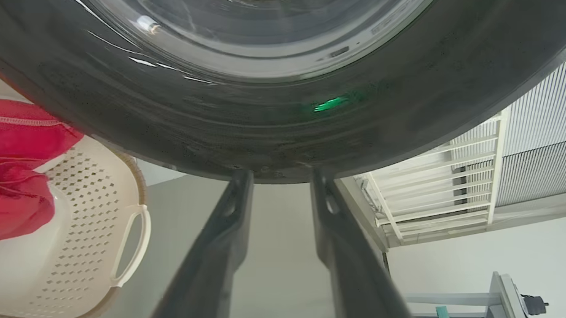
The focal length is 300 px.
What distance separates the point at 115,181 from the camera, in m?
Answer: 0.446 m.
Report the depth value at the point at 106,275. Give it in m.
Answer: 0.396 m.
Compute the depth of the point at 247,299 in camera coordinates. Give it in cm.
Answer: 88.6 cm.
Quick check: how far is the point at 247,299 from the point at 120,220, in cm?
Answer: 55.6 cm.
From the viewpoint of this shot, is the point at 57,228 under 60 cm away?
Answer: Yes.
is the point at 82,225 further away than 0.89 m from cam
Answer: No.
